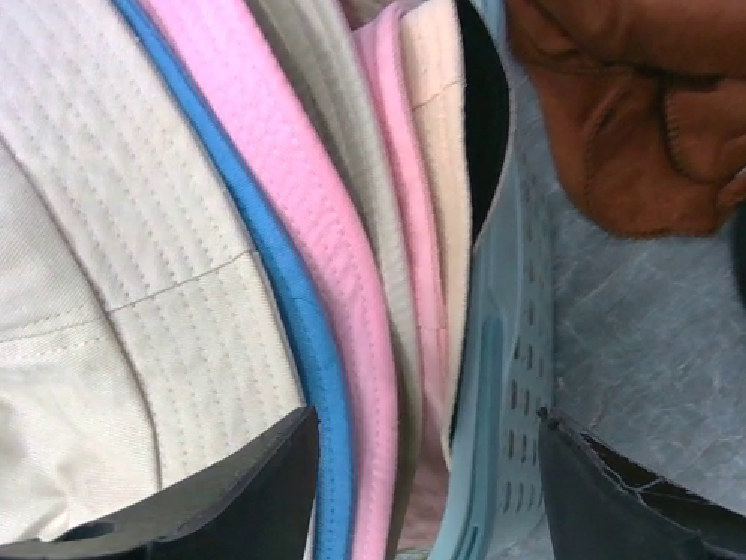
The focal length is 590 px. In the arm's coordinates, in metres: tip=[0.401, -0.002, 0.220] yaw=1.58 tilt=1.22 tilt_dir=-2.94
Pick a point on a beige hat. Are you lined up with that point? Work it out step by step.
Beige hat: pixel (102, 393)
Spot straight below the gripper: (483, 445)
Gap right in the image ≈ -0.105 m
Gap up in the image ≈ 0.016 m
Image right, in the arm's axes = (cos(yaw), sin(yaw)) = (cos(1.58), sin(1.58)) = (-0.009, 1.000)
Image up, in the arm's axes = (-sin(yaw), cos(yaw)) = (-1.000, -0.009)
Move = gap right × image right + gap up × image up = -0.105 × (-0.009, 1.000) + 0.016 × (-1.000, -0.009) = (-0.015, -0.105) m
Target = tip + move = (0.401, -0.002) + (-0.015, -0.105) = (0.386, -0.107) m
Length of the move = √((-0.015)² + (-0.105)²) = 0.106 m
Lined up (within 0.02 m)? 0.106 ≥ 0.02, so no
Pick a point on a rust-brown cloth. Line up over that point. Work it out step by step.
Rust-brown cloth: pixel (665, 96)
Spot straight below the gripper: (483, 445)
Gap right in the image ≈ 0.062 m
Gap up in the image ≈ 0.206 m
Image right, in the arm's axes = (cos(yaw), sin(yaw)) = (cos(1.58), sin(1.58)) = (-0.009, 1.000)
Image up, in the arm's axes = (-sin(yaw), cos(yaw)) = (-1.000, -0.009)
Move = gap right × image right + gap up × image up = 0.062 × (-0.009, 1.000) + 0.206 × (-1.000, -0.009) = (-0.207, 0.060) m
Target = tip + move = (0.401, -0.002) + (-0.207, 0.060) = (0.194, 0.058) m
Length of the move = √((-0.207)² + 0.060²) = 0.216 m
Lined up before the move (within 0.02 m)? 0.216 ≥ 0.02, so no
